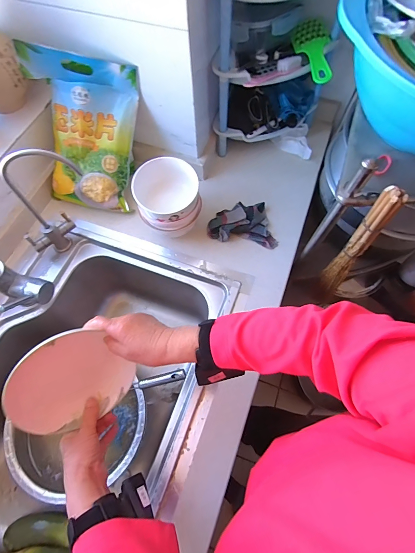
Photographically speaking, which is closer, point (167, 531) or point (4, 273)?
point (167, 531)

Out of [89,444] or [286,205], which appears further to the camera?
[286,205]

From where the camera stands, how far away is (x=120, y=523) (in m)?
0.330

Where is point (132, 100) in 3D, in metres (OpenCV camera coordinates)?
(-0.148, -0.350, 0.588)

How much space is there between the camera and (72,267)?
646 millimetres

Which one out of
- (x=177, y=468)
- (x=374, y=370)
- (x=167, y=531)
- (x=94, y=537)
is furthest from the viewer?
(x=177, y=468)

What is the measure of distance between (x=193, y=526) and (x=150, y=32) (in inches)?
30.71

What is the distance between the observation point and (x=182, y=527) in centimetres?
43.9

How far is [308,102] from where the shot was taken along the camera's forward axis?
682mm

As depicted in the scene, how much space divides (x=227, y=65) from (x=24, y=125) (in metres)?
0.425

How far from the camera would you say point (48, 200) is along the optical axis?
0.695m

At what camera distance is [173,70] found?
20.65 inches

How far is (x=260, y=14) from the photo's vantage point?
53.9 centimetres

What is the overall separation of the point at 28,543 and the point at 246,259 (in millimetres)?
690

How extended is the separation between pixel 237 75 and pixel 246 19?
9.7 centimetres

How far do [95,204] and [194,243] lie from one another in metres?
0.235

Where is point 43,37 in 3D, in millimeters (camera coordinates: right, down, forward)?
(-303, -443, 548)

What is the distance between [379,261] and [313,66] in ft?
1.457

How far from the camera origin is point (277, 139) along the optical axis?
735mm

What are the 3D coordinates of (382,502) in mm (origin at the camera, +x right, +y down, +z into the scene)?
(115, 148, 194)

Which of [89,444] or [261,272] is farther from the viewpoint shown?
[261,272]

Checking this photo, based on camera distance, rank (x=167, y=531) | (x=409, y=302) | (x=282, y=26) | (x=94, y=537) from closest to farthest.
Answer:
(x=94, y=537) < (x=167, y=531) < (x=282, y=26) < (x=409, y=302)

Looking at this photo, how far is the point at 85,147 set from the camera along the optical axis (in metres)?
0.613
